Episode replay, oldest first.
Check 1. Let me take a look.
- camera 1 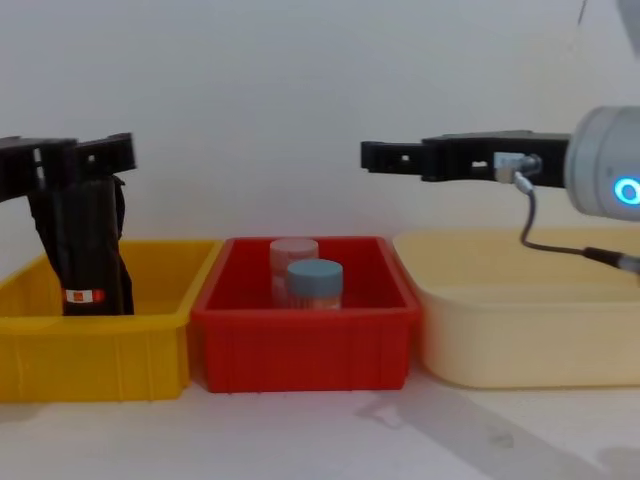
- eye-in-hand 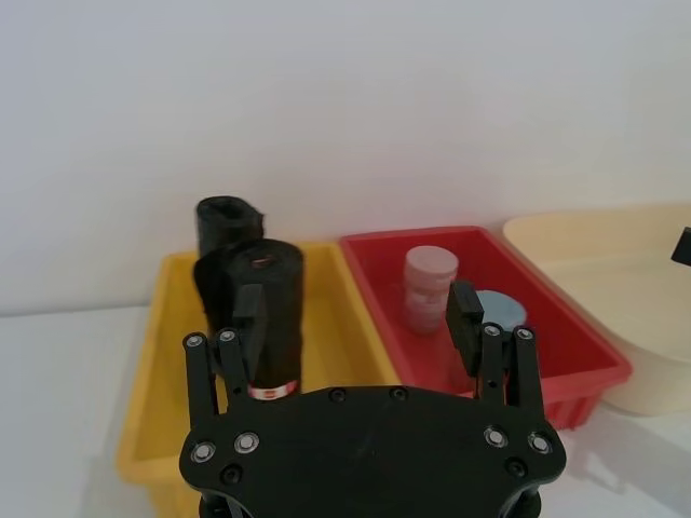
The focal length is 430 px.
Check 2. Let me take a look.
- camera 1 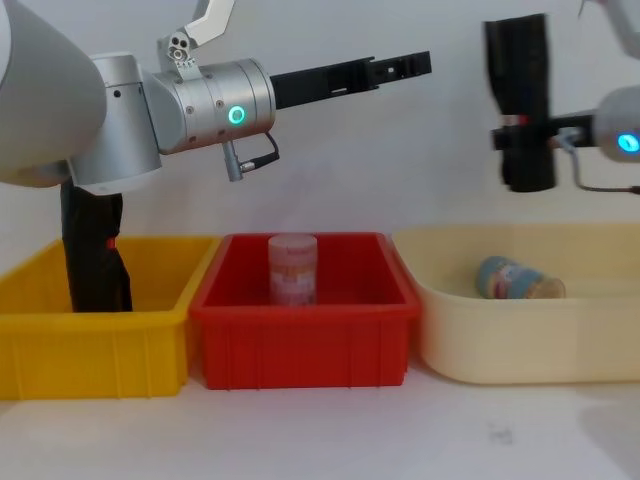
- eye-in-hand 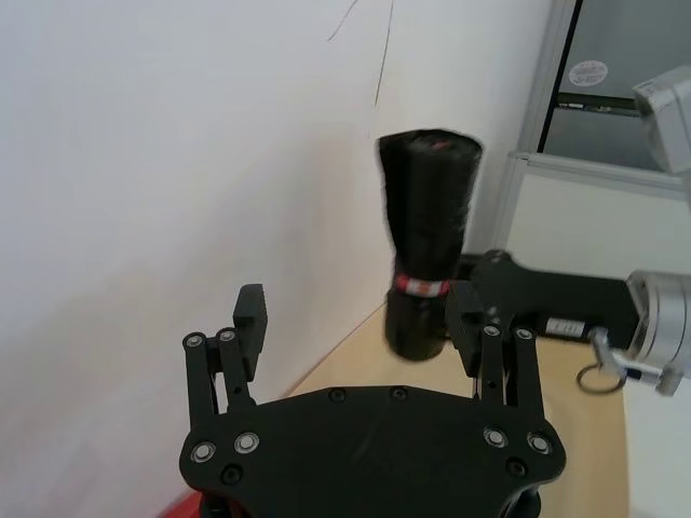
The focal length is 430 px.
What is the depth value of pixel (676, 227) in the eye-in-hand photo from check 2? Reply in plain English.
The camera sees pixel (676, 227) in the eye-in-hand photo from check 2 at a depth of 80.9 cm.
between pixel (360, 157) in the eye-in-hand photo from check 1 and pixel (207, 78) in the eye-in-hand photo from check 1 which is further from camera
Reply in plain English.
Of pixel (360, 157) in the eye-in-hand photo from check 1 and pixel (207, 78) in the eye-in-hand photo from check 1, the more remote from the camera is pixel (360, 157) in the eye-in-hand photo from check 1.
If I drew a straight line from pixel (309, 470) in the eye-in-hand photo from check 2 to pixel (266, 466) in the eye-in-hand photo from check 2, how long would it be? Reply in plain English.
The estimated distance from pixel (266, 466) in the eye-in-hand photo from check 2 to pixel (309, 470) in the eye-in-hand photo from check 2 is 1.1 cm.
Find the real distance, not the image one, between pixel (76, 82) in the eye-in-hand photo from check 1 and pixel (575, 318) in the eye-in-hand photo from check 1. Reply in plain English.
The estimated distance from pixel (575, 318) in the eye-in-hand photo from check 1 to pixel (76, 82) in the eye-in-hand photo from check 1 is 47.8 cm.
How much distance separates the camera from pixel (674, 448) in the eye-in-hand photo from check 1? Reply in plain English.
The depth of pixel (674, 448) in the eye-in-hand photo from check 1 is 38.1 cm.
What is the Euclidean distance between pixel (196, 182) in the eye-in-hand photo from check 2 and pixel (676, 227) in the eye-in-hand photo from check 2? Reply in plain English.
The straight-line distance between pixel (196, 182) in the eye-in-hand photo from check 2 and pixel (676, 227) in the eye-in-hand photo from check 2 is 92.5 cm.
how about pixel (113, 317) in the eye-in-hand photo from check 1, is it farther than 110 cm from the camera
No
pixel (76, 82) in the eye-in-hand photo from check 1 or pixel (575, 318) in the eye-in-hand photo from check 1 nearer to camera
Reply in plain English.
Between pixel (76, 82) in the eye-in-hand photo from check 1 and pixel (575, 318) in the eye-in-hand photo from check 1, the one closer to the camera is pixel (76, 82) in the eye-in-hand photo from check 1.
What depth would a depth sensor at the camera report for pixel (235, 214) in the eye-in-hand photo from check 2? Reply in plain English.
The range from the camera to pixel (235, 214) in the eye-in-hand photo from check 2 is 26.2 cm.
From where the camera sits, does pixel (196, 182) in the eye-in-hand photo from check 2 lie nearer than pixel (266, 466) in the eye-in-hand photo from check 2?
No
